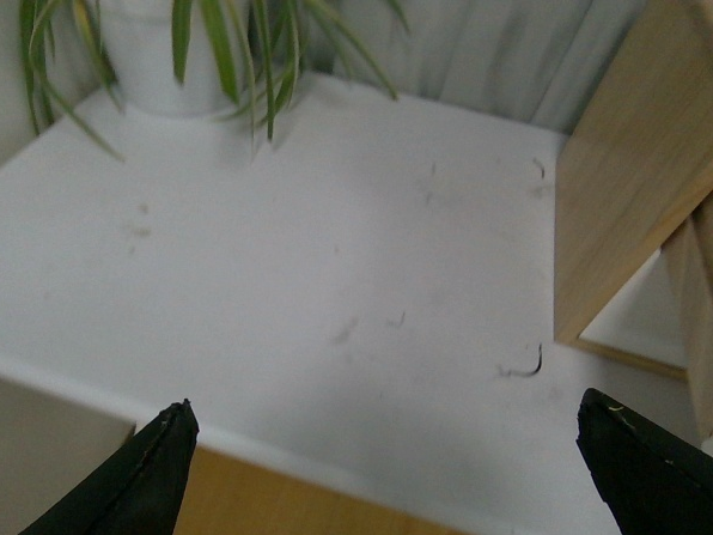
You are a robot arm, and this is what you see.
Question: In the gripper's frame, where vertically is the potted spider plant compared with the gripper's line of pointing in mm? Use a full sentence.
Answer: To line the gripper up with the potted spider plant in its own frame, it must move 62 mm up.

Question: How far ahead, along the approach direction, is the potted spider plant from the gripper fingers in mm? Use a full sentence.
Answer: Depth-wise, along the approach, the potted spider plant lies in front of the fingers by 423 mm.

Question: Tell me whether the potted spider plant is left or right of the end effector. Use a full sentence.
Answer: To grasp the potted spider plant, the jaws have to slide left.

